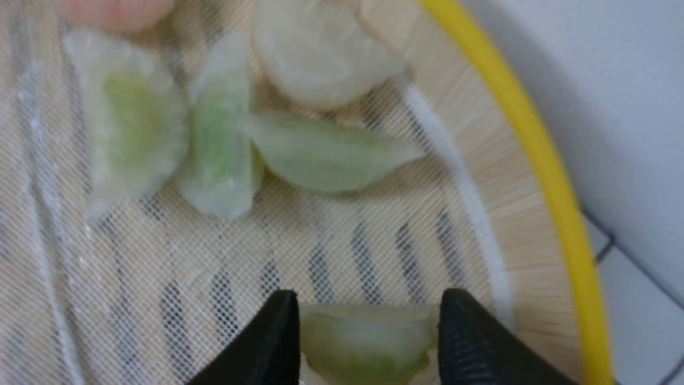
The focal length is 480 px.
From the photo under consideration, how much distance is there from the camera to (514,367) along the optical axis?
80 millimetres

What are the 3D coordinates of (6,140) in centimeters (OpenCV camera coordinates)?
(-9.7, -1.7, 13.6)

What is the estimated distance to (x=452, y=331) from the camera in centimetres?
10.3

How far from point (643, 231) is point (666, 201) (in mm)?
16

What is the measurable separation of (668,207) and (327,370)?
5.16 inches

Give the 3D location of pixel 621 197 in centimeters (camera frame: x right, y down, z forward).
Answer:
(9.6, -0.1, 17.4)

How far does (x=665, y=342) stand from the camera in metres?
0.171

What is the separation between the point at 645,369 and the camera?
0.551 ft

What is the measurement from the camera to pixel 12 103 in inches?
5.50

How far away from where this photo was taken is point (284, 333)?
9.6cm

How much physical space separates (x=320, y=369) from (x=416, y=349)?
0.022 metres

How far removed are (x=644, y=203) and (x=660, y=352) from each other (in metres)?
0.052

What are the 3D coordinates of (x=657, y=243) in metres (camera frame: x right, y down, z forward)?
(0.109, 0.015, 0.174)

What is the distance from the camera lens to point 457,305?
10.4 centimetres

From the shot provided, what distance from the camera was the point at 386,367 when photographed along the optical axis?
4.20 inches

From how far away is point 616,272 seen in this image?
174mm
